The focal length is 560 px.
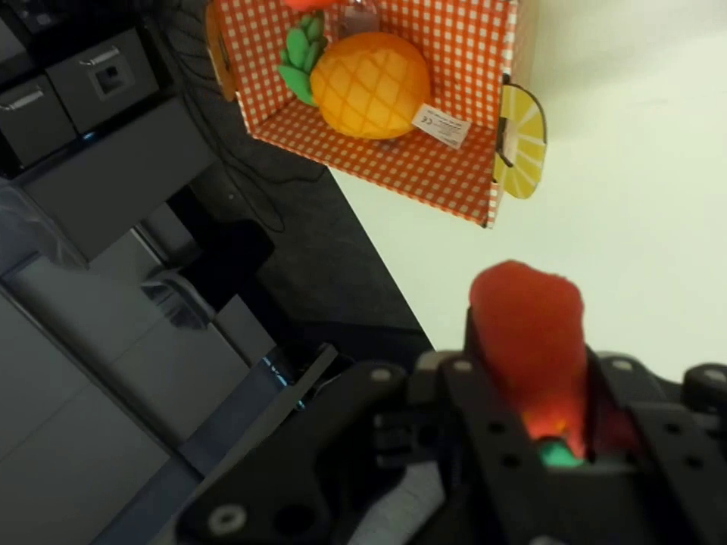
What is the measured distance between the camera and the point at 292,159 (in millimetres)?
2180

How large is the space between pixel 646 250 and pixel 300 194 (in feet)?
6.341

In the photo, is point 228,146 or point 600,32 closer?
point 600,32

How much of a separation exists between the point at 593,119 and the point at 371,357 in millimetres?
2500

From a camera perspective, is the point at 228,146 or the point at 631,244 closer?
the point at 631,244

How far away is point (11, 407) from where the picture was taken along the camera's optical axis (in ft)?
7.682

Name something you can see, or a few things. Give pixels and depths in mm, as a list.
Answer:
- pineapple plushy (372, 87): 443 mm
- tomato plushy (524, 306): 140 mm
- box (462, 45): 442 mm

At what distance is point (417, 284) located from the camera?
72.9 cm

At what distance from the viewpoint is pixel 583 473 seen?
0.304 feet

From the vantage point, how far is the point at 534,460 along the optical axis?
8.7 cm

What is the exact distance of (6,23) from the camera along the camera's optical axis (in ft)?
7.339

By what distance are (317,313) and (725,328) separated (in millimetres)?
2564

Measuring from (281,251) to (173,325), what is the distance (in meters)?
0.628

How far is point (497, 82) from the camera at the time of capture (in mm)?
439

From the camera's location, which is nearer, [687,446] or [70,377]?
[687,446]

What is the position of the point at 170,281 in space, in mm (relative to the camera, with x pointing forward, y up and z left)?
(2527, -42, 851)

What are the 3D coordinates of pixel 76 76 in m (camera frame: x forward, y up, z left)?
(2.169, 0.734, 1.069)

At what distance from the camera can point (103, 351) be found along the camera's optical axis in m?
2.577
